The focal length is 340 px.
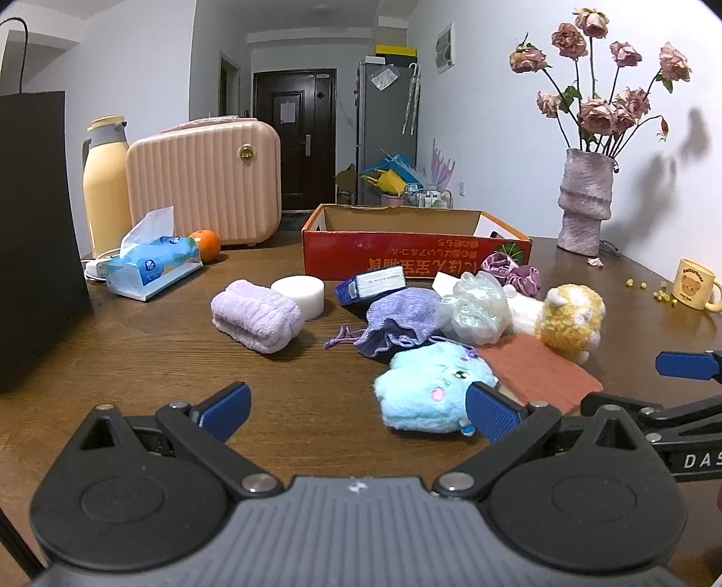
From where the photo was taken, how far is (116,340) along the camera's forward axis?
12.08 inches

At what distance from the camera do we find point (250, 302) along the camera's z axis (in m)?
0.30

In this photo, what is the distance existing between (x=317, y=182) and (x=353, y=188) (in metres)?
0.70

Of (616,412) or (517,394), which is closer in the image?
(616,412)

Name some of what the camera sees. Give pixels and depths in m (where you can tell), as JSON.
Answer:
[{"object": "white round sponge", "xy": [300, 293]}, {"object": "purple pouch", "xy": [395, 321], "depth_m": 0.279}, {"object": "yellow flask", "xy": [105, 184], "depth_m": 0.510}, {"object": "red-brown sponge", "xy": [539, 368], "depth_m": 0.232}, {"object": "mug", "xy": [695, 284]}, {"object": "open red cardboard box", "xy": [416, 259], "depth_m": 0.449}]

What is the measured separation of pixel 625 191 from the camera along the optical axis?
669 mm

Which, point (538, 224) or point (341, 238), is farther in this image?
point (538, 224)

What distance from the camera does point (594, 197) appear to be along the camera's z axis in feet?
1.89

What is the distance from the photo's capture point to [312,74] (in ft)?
12.88

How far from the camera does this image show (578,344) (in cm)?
22.3

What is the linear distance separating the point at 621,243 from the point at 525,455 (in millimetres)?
961

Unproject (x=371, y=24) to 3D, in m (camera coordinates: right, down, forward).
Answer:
(0.160, -3.614, 3.304)

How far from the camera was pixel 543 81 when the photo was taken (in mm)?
949

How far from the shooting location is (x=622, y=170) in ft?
2.17

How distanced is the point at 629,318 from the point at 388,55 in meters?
3.23

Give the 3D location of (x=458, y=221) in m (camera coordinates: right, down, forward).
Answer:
(0.198, -0.162, 0.645)

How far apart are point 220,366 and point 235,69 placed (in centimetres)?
430.6

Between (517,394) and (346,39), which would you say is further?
(346,39)
